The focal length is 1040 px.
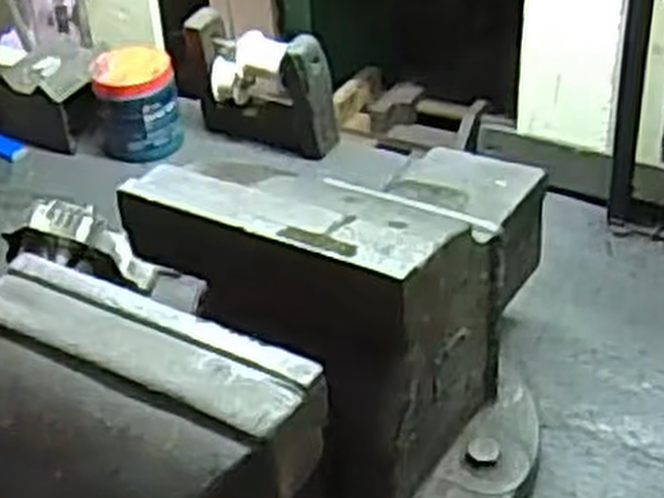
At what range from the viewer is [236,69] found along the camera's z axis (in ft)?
3.76

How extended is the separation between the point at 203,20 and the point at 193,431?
0.78 meters

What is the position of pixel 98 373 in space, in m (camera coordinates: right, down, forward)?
(-0.113, 0.060, 0.495)

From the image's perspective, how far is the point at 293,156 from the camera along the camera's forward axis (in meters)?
1.21

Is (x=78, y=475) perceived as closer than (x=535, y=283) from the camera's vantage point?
Yes

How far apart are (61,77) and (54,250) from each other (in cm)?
38.0

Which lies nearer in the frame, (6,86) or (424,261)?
(424,261)

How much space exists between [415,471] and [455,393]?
0.07 metres

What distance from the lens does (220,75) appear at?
1.16 meters

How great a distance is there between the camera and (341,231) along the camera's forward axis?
0.58m

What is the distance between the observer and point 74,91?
118.4cm

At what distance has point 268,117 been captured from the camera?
1.20 m

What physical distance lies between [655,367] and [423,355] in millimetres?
345

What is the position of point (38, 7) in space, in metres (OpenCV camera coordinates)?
(-0.754, -0.618, 2.620)

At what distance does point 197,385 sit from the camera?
0.48 m

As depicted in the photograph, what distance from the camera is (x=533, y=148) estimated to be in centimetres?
109.3

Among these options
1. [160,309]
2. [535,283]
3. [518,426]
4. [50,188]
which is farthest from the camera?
[50,188]

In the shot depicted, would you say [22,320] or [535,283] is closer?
[22,320]

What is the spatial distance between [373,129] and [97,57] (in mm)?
434

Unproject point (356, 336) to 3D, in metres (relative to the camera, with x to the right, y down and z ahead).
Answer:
(0.013, 0.049, 0.586)

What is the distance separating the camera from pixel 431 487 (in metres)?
0.73

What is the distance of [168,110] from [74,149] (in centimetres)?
12.9

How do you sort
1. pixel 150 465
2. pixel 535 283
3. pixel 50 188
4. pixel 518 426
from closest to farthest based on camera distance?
pixel 150 465, pixel 518 426, pixel 535 283, pixel 50 188
